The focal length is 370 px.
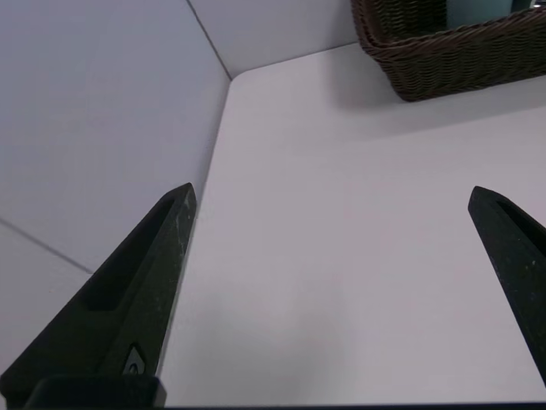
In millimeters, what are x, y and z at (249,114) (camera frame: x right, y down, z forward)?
(-33, -132, 547)

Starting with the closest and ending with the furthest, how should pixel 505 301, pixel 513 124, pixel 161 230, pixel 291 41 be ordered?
pixel 161 230 < pixel 505 301 < pixel 513 124 < pixel 291 41

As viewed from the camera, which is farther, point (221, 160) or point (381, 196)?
point (221, 160)

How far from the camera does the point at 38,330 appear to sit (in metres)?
0.278

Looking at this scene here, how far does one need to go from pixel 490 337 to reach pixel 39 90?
39.6 centimetres

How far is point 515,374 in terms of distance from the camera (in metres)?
0.248

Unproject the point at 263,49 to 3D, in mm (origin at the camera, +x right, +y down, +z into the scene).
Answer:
(-14, -244, 586)

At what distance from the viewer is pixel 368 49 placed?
14.29 inches

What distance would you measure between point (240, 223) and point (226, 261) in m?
0.048

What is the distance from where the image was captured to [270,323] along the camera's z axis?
0.345 metres

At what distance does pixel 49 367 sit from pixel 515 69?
472 mm

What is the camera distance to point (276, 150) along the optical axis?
48.0 centimetres

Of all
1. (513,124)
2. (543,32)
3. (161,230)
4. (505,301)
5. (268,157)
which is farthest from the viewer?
(268,157)

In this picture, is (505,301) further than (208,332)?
No

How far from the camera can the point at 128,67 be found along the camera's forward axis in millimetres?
402

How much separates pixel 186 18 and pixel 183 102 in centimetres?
13.0

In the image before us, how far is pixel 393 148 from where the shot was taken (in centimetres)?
40.9

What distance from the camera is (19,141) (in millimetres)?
284

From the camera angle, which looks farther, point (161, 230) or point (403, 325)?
point (403, 325)

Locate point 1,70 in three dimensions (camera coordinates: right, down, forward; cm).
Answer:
(-19.1, -9.5, 27.9)

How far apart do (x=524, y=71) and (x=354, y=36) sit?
0.831 ft

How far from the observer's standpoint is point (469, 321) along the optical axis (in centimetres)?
27.9

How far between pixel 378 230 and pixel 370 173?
0.073m
